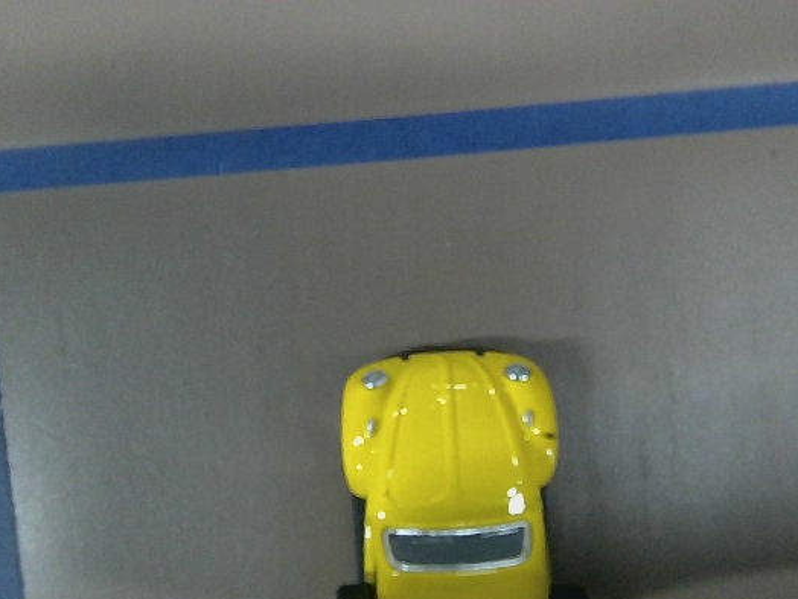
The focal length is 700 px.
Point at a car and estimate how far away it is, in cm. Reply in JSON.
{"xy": [448, 430], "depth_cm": 14.7}
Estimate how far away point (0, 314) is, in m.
0.175
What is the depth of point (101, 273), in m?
0.174
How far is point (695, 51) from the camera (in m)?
0.171
